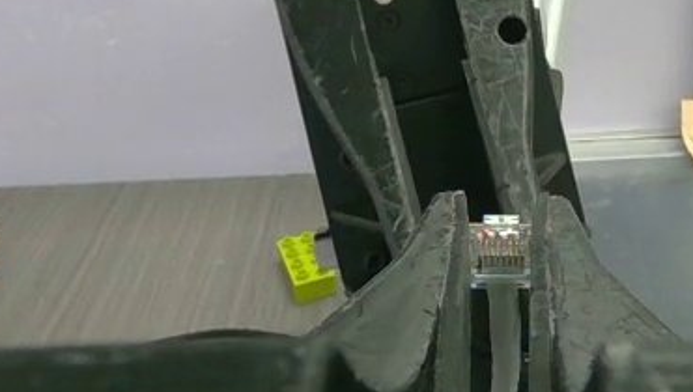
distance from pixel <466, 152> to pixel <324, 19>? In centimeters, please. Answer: About 5.6 cm
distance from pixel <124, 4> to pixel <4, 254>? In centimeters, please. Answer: About 24.0 cm
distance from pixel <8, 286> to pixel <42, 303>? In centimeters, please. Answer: About 4.3 cm
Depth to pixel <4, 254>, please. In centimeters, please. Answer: About 75.2 cm
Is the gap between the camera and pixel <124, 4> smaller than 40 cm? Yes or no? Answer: No
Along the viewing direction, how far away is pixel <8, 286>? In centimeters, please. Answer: About 71.2 cm
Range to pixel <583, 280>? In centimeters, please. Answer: About 9.8 cm
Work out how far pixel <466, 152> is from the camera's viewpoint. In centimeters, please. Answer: About 23.4 cm
